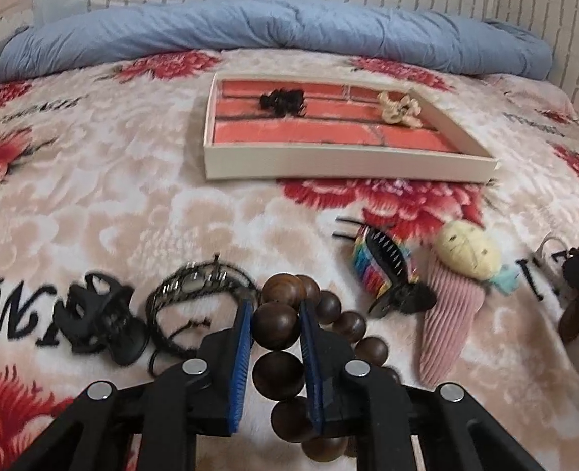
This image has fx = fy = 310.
Q: Pixel <533, 286> or pixel <254, 424>: which one is nearer the camera?
A: pixel <254, 424>
Q: At what distance from the camera does pixel <248, 448> appear (inches)? Number only.
A: 4.8
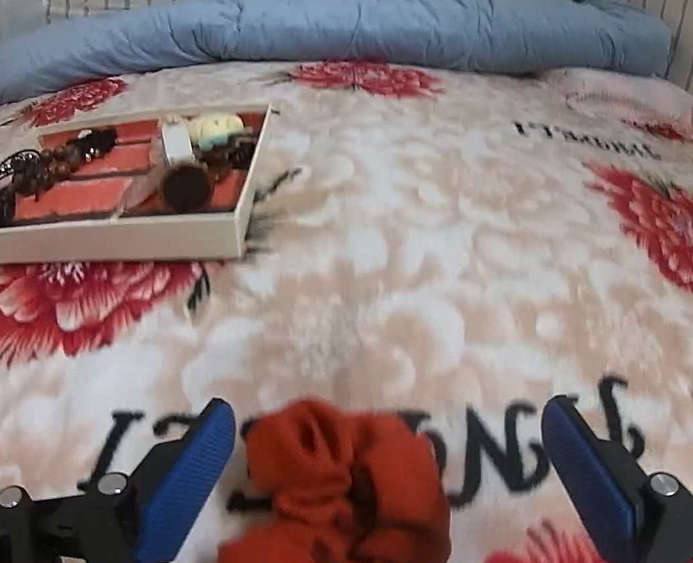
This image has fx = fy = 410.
Q: Pixel <121, 79> or pixel <233, 394>: which one is nearer the camera?
A: pixel <233, 394>
Q: At what distance from the camera does pixel <448, 231> appear (inches)? Number only.
A: 11.6
